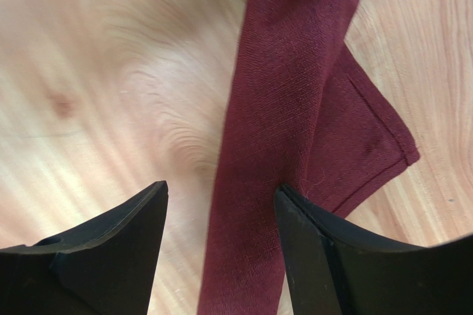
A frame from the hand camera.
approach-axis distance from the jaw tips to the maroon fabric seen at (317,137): 4.5 cm
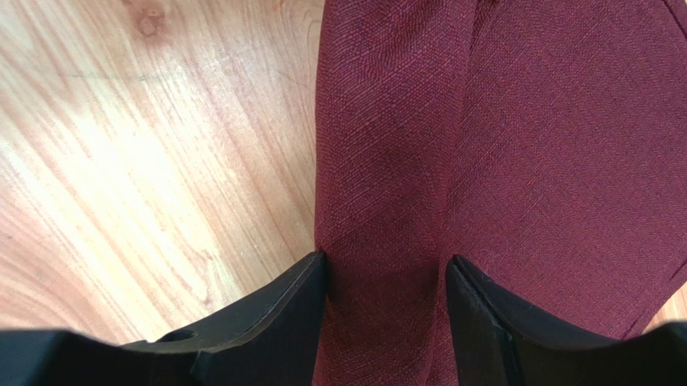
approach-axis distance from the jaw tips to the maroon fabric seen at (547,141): 5.5 cm
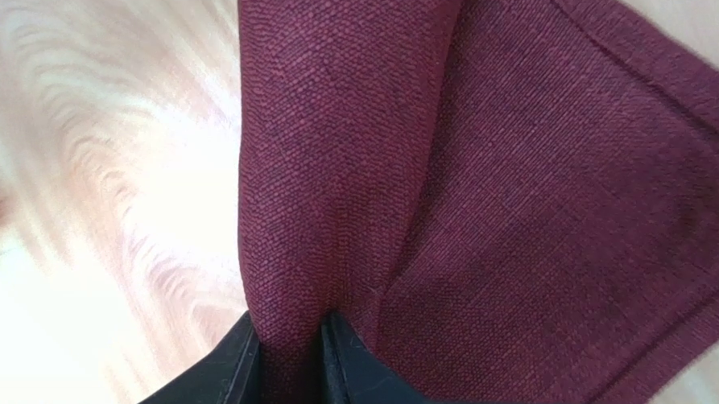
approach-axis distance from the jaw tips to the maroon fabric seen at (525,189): 2.1 cm
